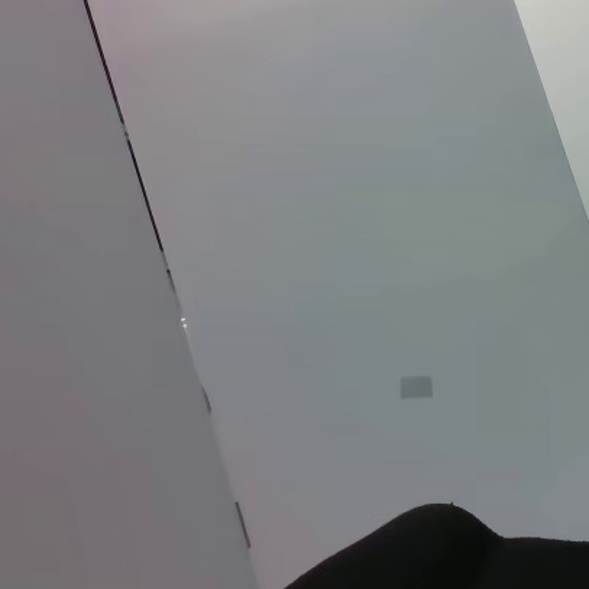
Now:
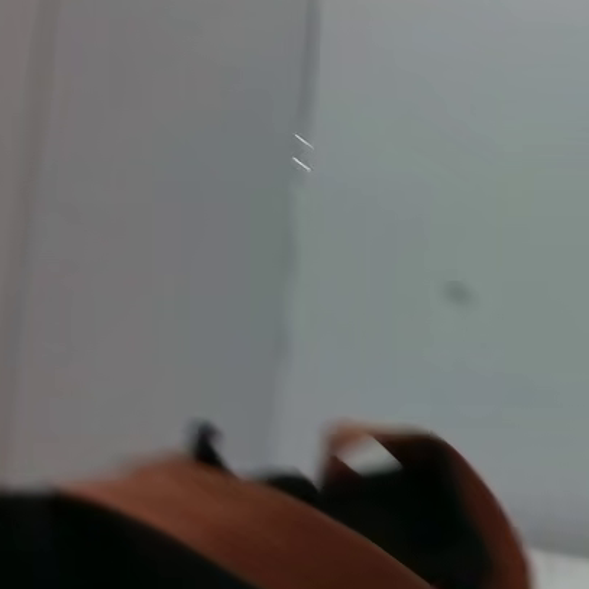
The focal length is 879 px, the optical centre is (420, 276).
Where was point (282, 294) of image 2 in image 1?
[220, 466]
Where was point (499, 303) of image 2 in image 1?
[465, 379]
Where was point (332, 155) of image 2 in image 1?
[216, 290]
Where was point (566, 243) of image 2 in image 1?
[510, 287]
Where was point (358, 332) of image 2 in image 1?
[322, 474]
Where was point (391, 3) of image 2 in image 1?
[218, 103]
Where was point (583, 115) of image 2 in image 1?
[473, 145]
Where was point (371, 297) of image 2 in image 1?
[321, 429]
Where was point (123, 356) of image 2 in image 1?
out of view
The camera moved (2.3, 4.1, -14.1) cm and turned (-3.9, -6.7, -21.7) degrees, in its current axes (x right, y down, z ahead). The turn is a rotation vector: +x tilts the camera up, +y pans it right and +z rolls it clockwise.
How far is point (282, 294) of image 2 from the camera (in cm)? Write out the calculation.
In image 1: (220, 466)
Lens distortion: small
Without the rotation = (220, 466) rotated by (3.9, 6.7, 21.7) degrees = (282, 337)
Shift in y = 337 - 294 = 43 px
Pixels from centre = 337 - 276 = 61 px
Depth = (focal length * move down - pixels from centre * move ahead) / shift = (879 * 4.1 - 61 * (-14.1)) / 43 = (3603.9 - (-860.1)) / 43 = 4464 / 43 = 103.8 cm
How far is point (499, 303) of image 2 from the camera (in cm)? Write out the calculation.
In image 1: (465, 379)
Lens distortion: small
Without the rotation = (465, 379) rotated by (3.9, 6.7, 21.7) degrees = (536, 349)
Shift in y = 349 - 303 = 46 px
Pixels from centre = 349 - 276 = 73 px
Depth = (focal length * move down - pixels from centre * move ahead) / shift = (879 * 4.1 - 73 * (-14.1)) / 46 = (3603.9 - (-1029.3)) / 46 = 4633.2 / 46 = 100.7 cm
